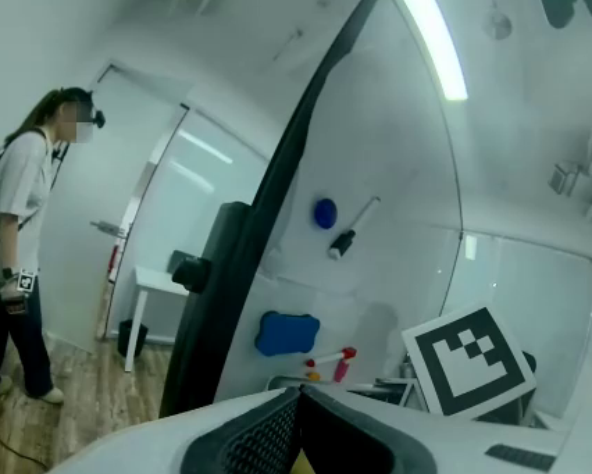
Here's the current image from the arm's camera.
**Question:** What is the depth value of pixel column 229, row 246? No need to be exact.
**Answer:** 14 centimeters

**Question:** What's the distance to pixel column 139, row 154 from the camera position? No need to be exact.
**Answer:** 163 centimeters

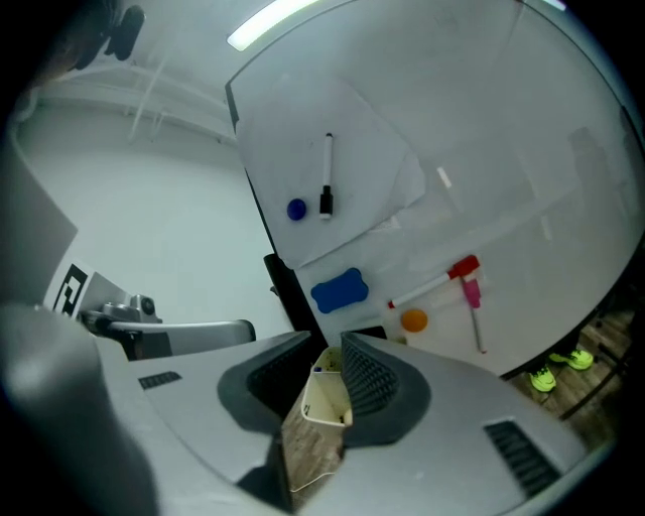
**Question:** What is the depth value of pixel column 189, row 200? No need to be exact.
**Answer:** 125 centimeters

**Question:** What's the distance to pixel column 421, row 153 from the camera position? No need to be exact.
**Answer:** 13 centimeters

